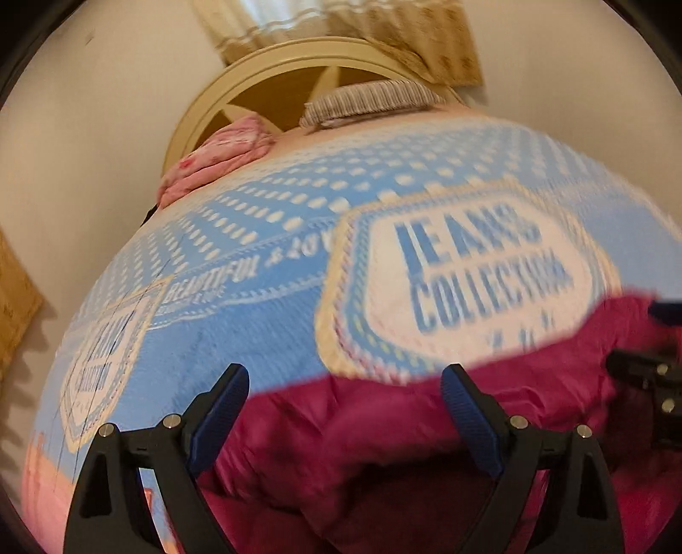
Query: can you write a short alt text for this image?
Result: a wrist or hand-held gripper's view of a magenta puffy garment lying on a bed with a blue and white printed bedspread.
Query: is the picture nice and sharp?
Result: no, it looks rather soft and blurry, especially in the background.
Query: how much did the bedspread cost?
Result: i can't tell what it cost, since no price is visible in the photo.
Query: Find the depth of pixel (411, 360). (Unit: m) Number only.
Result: 0.181
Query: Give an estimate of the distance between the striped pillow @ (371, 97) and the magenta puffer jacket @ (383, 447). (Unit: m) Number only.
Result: 1.187
